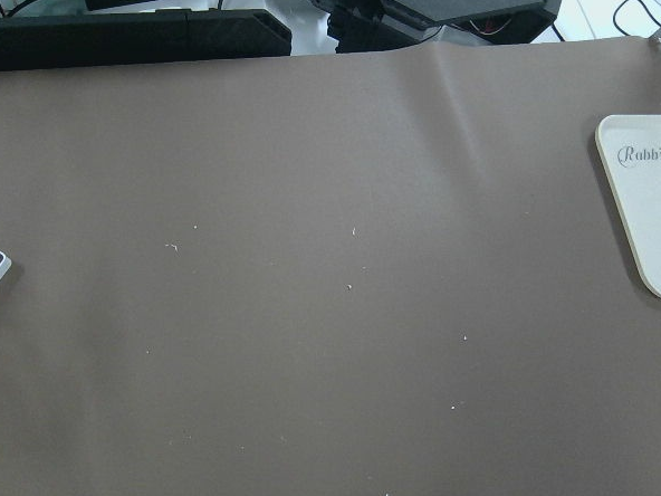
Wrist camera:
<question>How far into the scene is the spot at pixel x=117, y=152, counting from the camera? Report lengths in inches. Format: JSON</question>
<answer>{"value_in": 18.5}</answer>
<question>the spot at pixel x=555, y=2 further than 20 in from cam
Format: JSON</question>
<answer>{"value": true}</answer>
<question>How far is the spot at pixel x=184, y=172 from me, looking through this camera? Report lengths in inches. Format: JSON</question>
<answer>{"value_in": 18.8}</answer>
